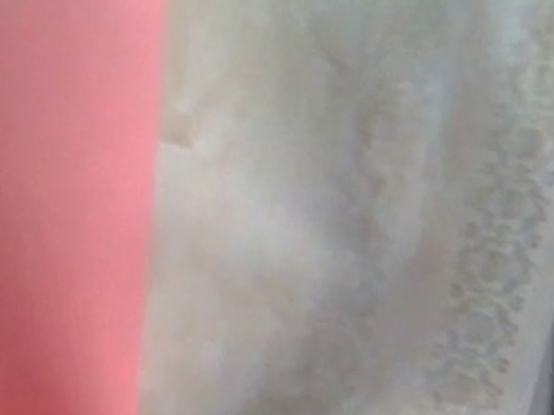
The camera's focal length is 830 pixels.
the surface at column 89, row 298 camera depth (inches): 4
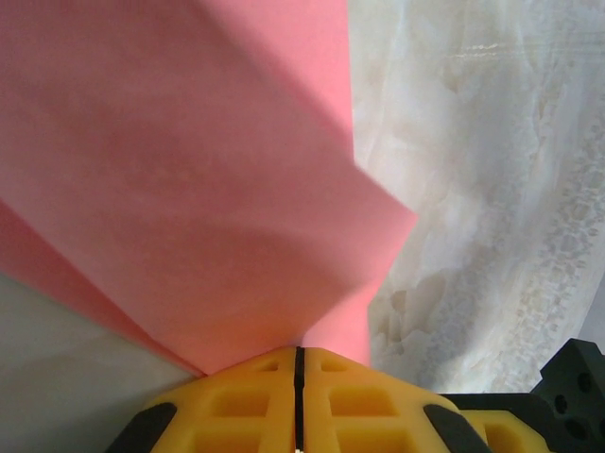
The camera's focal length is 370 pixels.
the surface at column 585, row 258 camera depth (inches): 15
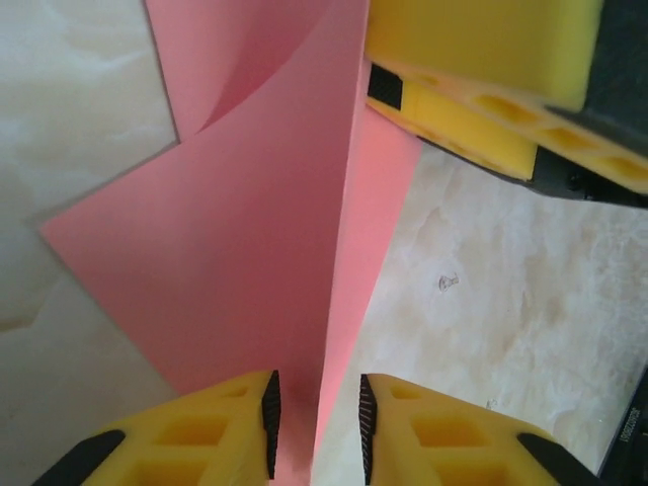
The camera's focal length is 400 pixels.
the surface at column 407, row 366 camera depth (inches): 6
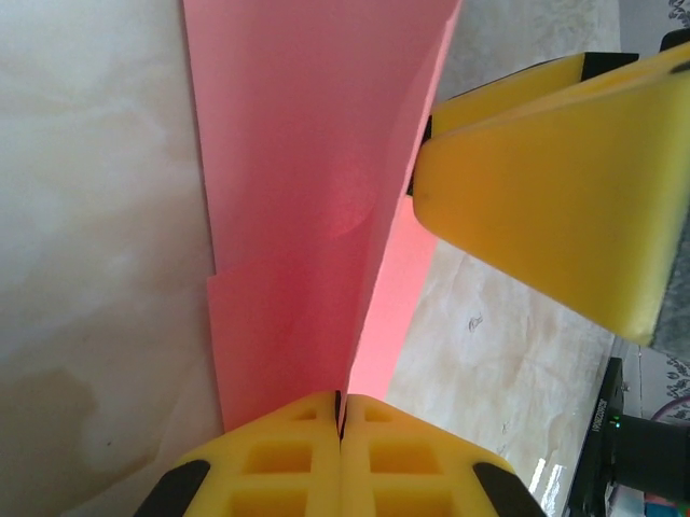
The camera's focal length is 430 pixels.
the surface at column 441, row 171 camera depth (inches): 3
